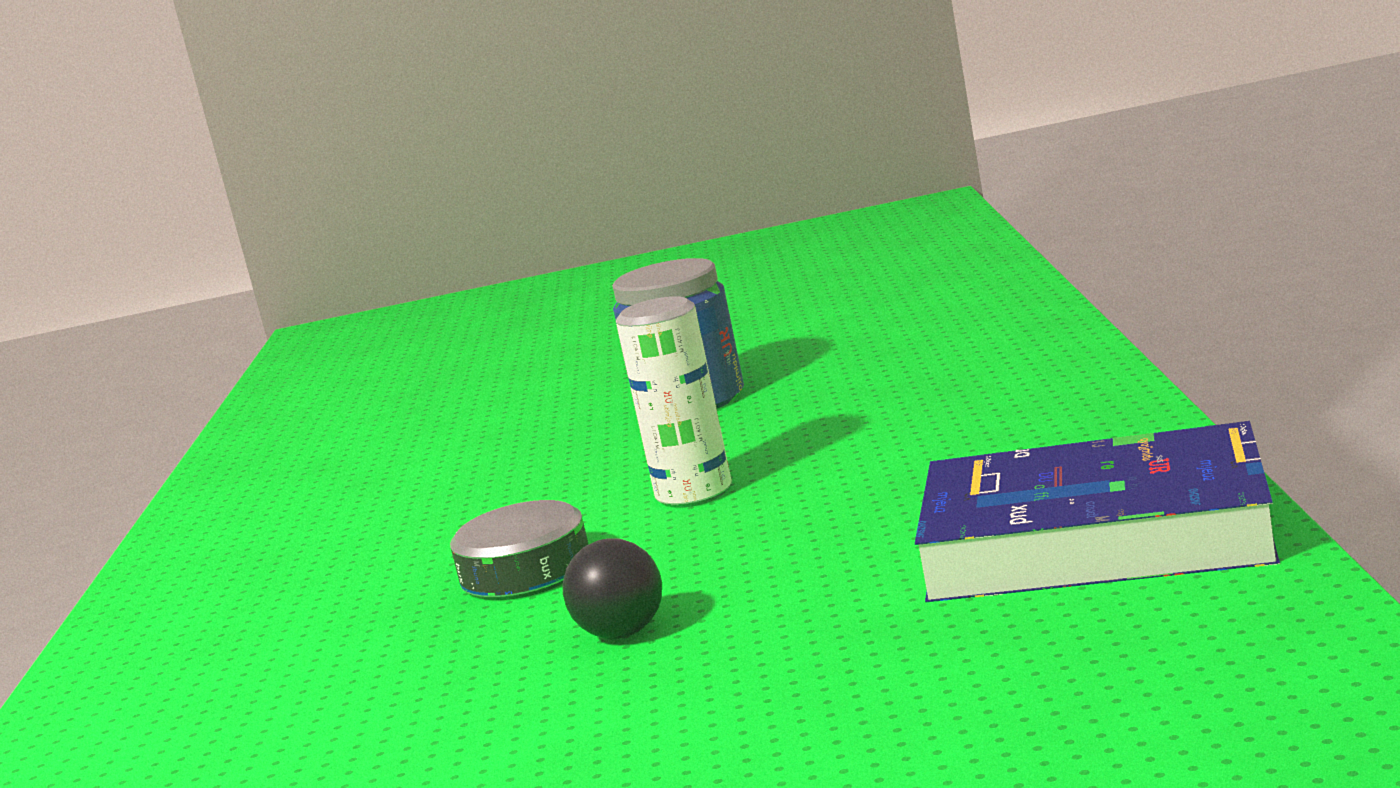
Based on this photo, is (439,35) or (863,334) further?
(439,35)

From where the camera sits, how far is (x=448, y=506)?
1359mm

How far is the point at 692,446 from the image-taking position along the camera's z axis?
1240 millimetres

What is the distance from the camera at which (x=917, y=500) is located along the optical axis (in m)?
1.182

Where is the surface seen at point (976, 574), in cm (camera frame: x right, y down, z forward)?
(15.1, 9.8, 102.3)

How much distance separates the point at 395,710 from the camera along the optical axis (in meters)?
1.037

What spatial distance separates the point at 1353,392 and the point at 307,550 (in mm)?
2112

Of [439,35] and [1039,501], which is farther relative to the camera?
[439,35]

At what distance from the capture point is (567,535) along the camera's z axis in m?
1.163

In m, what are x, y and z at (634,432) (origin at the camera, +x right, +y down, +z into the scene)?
(-0.050, 0.030, 1.439)

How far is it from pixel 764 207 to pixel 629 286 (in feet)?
2.111

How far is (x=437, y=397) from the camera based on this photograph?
5.432ft

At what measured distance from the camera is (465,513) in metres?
1.336

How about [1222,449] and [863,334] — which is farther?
[863,334]

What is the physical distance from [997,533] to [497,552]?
0.317 m

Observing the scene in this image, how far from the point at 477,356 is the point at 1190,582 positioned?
919 mm

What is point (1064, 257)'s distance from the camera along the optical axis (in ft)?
13.584
